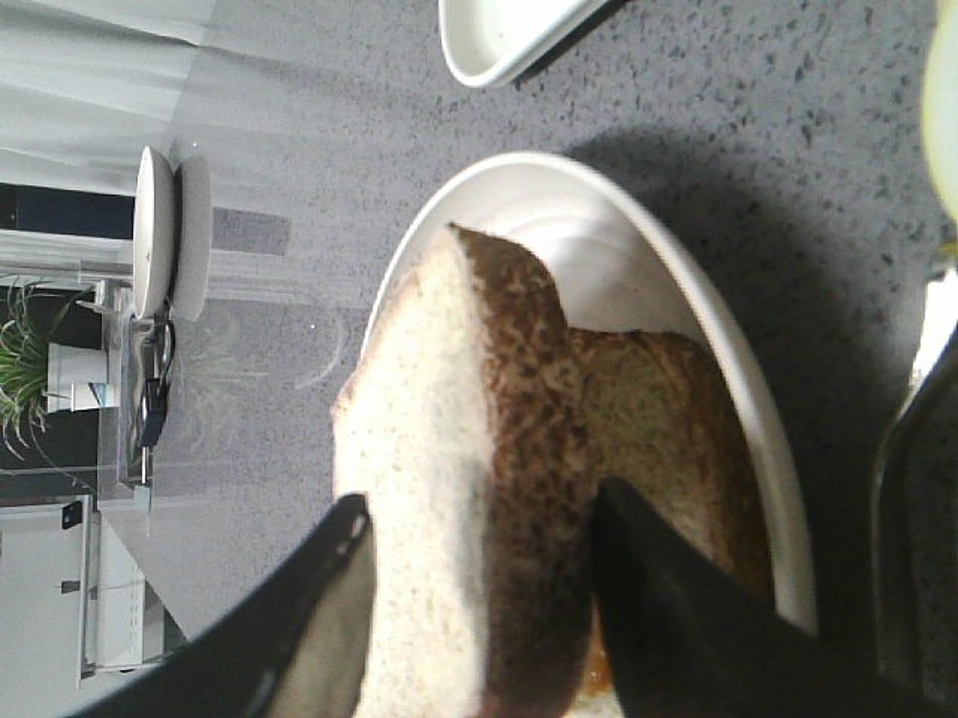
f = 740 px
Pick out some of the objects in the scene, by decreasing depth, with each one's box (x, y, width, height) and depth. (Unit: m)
- white plate: [365, 153, 452, 480], 0.175 m
- metal butter knife: [870, 241, 88, 449], 0.109 m
- white plate: [922, 0, 36, 220], 0.101 m

